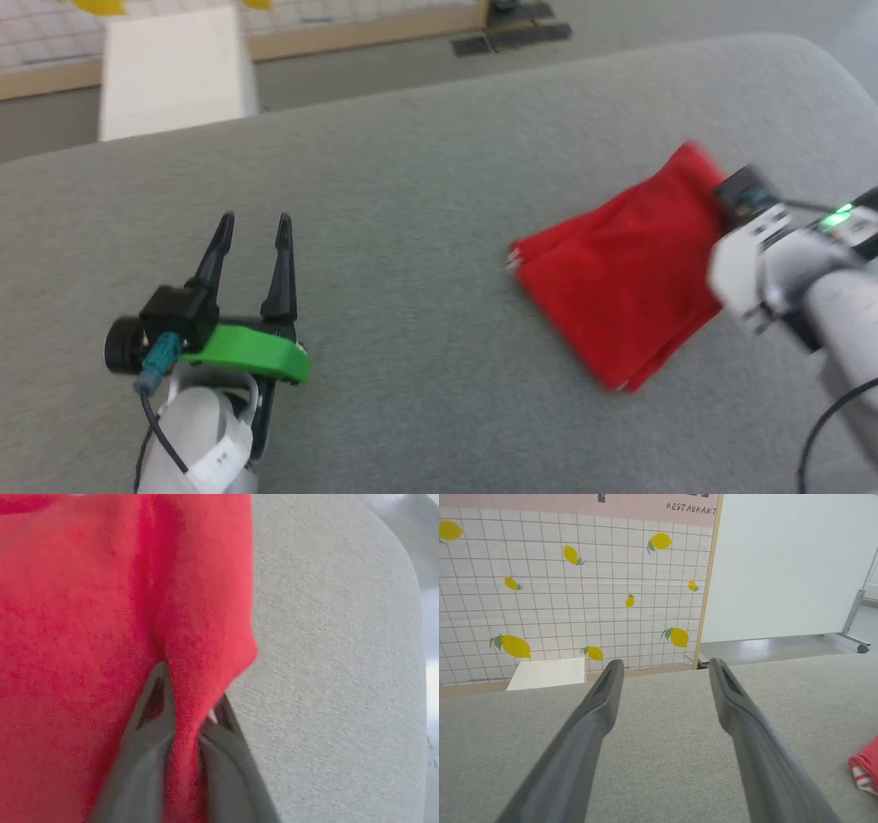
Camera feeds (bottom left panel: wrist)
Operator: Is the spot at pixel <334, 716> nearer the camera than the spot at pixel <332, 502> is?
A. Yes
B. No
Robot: A.
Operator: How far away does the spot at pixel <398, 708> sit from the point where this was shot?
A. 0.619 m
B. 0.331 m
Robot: B.
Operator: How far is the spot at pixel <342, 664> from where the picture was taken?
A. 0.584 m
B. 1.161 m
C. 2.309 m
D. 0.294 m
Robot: D.
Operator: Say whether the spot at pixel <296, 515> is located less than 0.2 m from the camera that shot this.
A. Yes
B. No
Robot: B.
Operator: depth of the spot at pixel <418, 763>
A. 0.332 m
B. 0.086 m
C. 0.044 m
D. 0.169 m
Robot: A.
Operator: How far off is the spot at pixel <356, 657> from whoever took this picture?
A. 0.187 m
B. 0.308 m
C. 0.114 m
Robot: B.
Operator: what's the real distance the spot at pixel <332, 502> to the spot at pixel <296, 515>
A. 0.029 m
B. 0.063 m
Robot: B.
